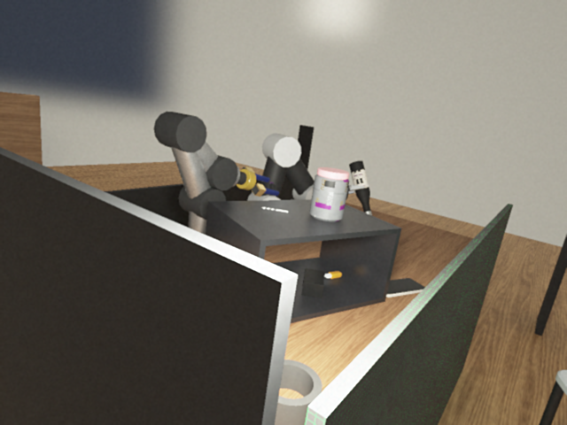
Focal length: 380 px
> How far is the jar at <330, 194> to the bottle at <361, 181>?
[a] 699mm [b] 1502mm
a
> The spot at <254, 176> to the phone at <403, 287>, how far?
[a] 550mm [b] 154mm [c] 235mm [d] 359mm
a
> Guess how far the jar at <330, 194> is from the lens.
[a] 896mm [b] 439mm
a
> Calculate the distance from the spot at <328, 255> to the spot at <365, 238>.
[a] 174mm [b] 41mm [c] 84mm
a
